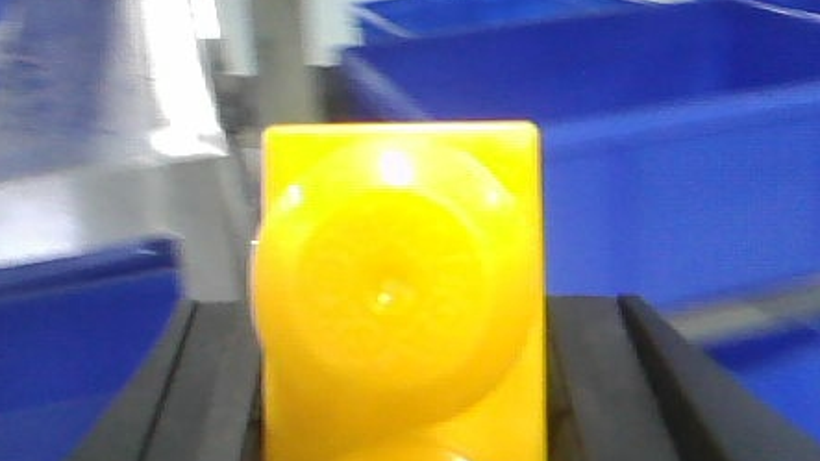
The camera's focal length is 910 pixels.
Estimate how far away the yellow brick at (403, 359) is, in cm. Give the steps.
Actual span ≈ 2.9 cm
Endpoints: (262, 361), (547, 357)
Span in the image = √((547 - 262)² + (361 - 357)²) = 285 px
Depth = focal length × actual span / span in the image = 910 × 2.9 / 285 = 9.3 cm
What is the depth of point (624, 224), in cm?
73.5
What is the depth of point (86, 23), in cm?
85.6
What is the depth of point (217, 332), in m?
0.105
